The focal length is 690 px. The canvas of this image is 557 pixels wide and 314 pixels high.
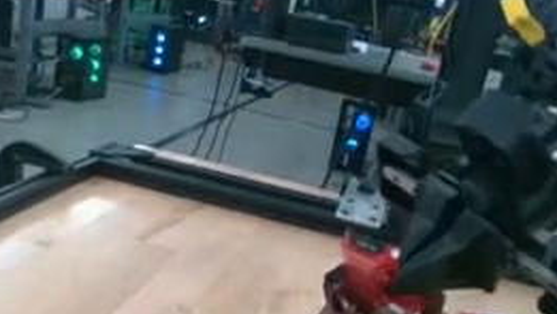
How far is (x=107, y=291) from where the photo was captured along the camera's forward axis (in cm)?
51.8

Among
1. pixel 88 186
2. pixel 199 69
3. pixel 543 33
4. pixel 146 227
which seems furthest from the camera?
pixel 199 69

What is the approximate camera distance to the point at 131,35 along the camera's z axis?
176.99 inches

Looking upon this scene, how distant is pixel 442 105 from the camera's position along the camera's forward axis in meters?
0.702

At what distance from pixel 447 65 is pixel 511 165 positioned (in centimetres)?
30.6

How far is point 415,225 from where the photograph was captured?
45.2cm

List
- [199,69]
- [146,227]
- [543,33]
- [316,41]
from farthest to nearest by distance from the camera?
[199,69], [316,41], [146,227], [543,33]

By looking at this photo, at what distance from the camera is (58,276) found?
1.724ft

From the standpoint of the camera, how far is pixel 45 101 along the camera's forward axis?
4.268 metres

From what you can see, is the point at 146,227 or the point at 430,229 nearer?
the point at 430,229

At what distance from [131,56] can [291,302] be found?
4.154 meters

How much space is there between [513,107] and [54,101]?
13.753 ft

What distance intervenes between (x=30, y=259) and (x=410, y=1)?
1.139 m

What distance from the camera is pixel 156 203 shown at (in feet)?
2.404

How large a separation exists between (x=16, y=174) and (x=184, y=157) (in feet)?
0.719

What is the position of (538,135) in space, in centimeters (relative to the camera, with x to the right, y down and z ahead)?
(14.9, -1.1, 40.4)

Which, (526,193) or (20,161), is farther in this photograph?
(20,161)

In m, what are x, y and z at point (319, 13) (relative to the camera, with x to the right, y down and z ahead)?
(0.074, -0.259, 1.321)

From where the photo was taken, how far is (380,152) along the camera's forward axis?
50.6 cm

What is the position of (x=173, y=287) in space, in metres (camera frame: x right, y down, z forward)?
(-0.084, 0.105, 0.549)

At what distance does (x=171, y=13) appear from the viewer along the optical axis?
4500 millimetres

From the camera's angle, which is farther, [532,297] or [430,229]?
[532,297]

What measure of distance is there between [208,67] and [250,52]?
11.507 feet
